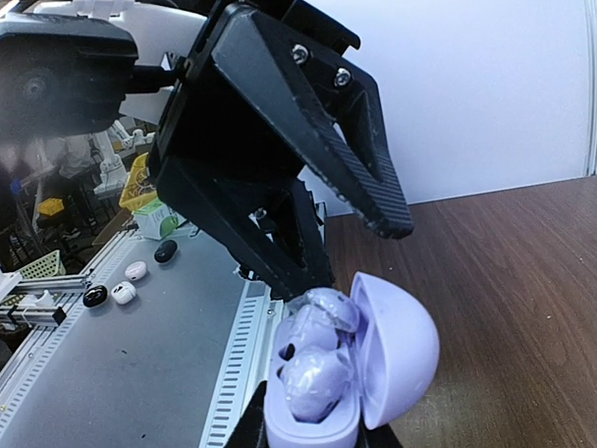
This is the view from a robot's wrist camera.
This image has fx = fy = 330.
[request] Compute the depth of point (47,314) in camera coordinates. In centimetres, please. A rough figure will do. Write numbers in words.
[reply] fifty centimetres
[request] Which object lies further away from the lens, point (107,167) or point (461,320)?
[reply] point (107,167)
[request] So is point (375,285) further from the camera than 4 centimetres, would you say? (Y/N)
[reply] Y
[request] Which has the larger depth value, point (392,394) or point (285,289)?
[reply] point (285,289)
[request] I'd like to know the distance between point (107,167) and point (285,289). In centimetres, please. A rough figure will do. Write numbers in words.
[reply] one hundred thirty-four centimetres
